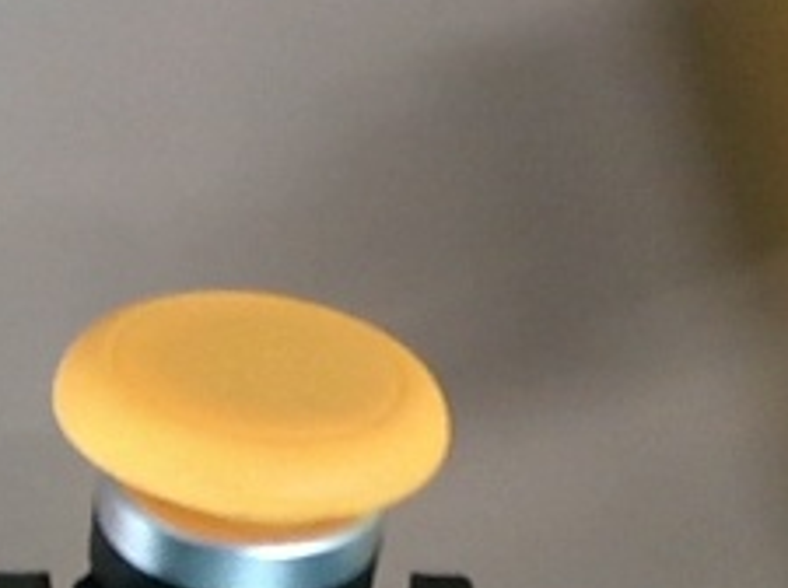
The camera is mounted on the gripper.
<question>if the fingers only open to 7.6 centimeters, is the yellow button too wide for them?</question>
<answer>no</answer>
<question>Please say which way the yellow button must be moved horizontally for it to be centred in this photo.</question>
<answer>right</answer>
